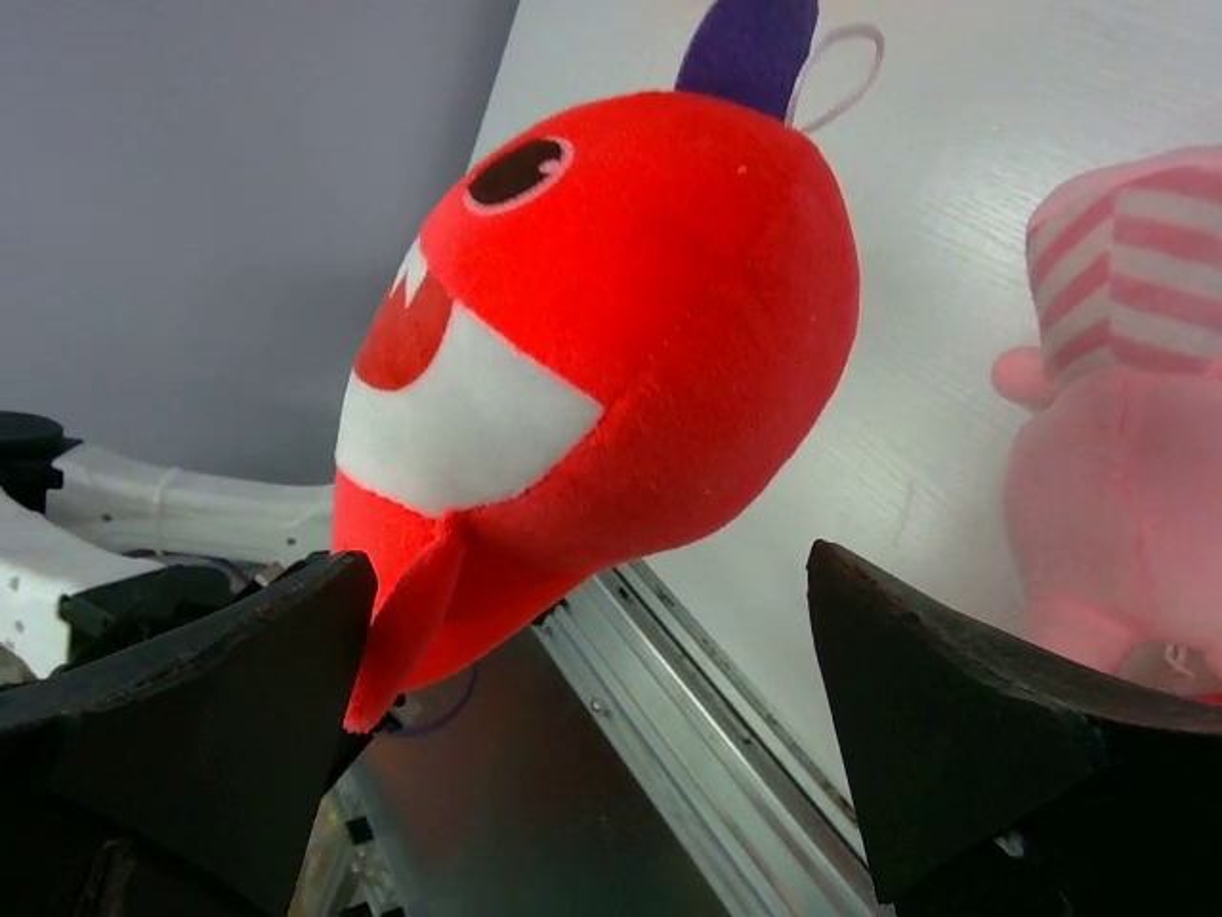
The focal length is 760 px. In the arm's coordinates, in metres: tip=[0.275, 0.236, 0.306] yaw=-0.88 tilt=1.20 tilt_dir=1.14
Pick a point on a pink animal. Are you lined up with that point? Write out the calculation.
Pink animal: at (1114, 478)
Going straight down, the gripper lands at: (1020, 552)
Offset right in the image ≈ 0.037 m
Offset up in the image ≈ 0.025 m
Image right, in the arm's axes = (cos(yaw), sin(yaw)) = (cos(-0.88), sin(-0.88)) = (0.637, -0.771)
Image up, in the arm's axes = (-sin(yaw), cos(yaw)) = (0.771, 0.637)
Move = offset right × image right + offset up × image up = 0.037 × (0.637, -0.771) + 0.025 × (0.771, 0.637) = (0.043, -0.013) m
Target = tip + move = (0.275, 0.236) + (0.043, -0.013) = (0.318, 0.223) m
Length of the move = √(0.043² + (-0.013)²) = 0.045 m
Lined up (within 0.02 m)? 0.045 ≥ 0.02, so no
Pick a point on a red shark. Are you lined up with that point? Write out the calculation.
Red shark: at (613, 333)
Going straight down, the gripper lands at: (1020, 552)
Offset right in the image ≈ 0.025 m, after correcting for the viewing angle (in raw pixels, the point is left of the landing spot)
Offset up in the image ≈ 0.038 m
Image right, in the arm's axes = (cos(yaw), sin(yaw)) = (cos(-0.88), sin(-0.88)) = (0.637, -0.771)
Image up, in the arm's axes = (-sin(yaw), cos(yaw)) = (0.771, 0.637)
Move = offset right × image right + offset up × image up = 0.025 × (0.637, -0.771) + 0.038 × (0.771, 0.637) = (0.045, 0.005) m
Target = tip + move = (0.275, 0.236) + (0.045, 0.005) = (0.320, 0.241) m
Length of the move = √(0.045² + 0.005²) = 0.045 m
Lined up (within 0.02 m)? 0.045 ≥ 0.02, so no
